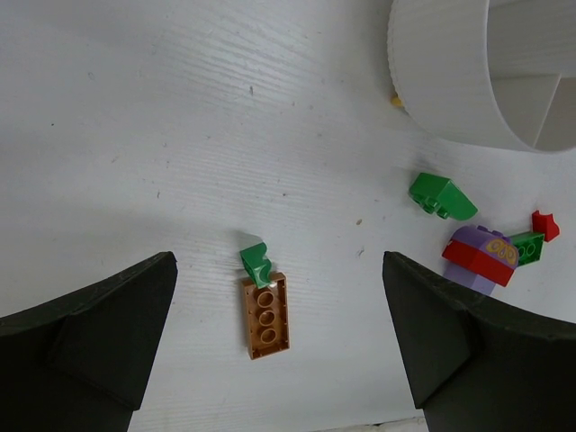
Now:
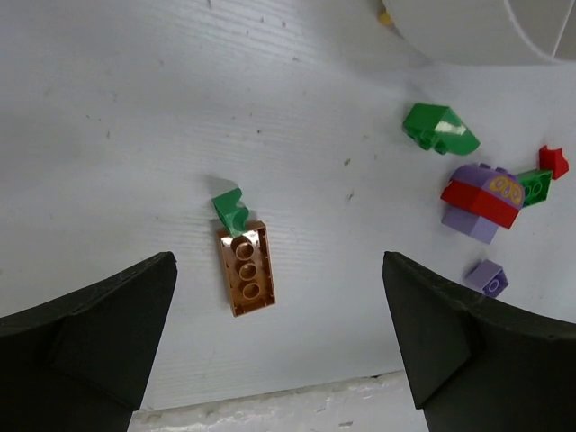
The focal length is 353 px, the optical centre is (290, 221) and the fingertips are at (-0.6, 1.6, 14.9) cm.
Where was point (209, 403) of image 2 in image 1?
out of view
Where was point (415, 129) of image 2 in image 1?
[420, 195]
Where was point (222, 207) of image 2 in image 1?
[248, 259]
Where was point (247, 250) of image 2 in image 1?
[267, 298]
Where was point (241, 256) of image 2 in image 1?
[262, 304]
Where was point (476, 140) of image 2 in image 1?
[474, 208]
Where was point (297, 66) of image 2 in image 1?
[320, 140]
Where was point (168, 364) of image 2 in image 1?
[185, 403]
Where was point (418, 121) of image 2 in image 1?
[423, 188]
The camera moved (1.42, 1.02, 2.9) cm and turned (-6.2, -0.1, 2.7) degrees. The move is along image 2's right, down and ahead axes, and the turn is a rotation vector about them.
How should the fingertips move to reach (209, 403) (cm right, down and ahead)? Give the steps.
In image 1: out of view, so can't triangulate
Depth by eye ≈ 27.9 cm
Right of the camera ≈ -6.5 cm
Down from the camera ≈ 14.6 cm
Offset = (right, down, depth) - fingertips = (-6.5, 14.6, 27.9) - (-0.6, 1.6, 14.9) = (-5.9, 13.0, 13.0) cm
Is that point where the fingertips would close? no
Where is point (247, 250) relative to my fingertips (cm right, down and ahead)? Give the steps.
In image 1: (267, 298)
Lens distortion: small
Without the rotation = (267, 298) rotated by (6.2, 0.1, -2.7) degrees = (271, 260)
Parallax in x = 271 - 247 = 24 px
Pixels from centre = 271 - 290 = -19 px
Depth = (focal length × move right - pixels from centre × move ahead) / parallax = (353 × 1.42 - (-19) × 2.9) / 24 = (501.26 - (-55.1)) / 24 = 556.36 / 24 = 23.2 cm
Right of the camera = (x - centre x) × depth / focal length = (247 - 290) × 23.2 / 353 = -2.8 cm
Down from the camera = (y - centre y) × depth / focal length = (250 - 221) × 23.2 / 353 = 1.9 cm
Offset = (right, down, depth) - fingertips = (-2.8, 1.9, 23.2) - (-0.6, 1.6, 14.9) = (-2.2, 0.3, 8.3) cm
Is that point where the fingertips would close? no
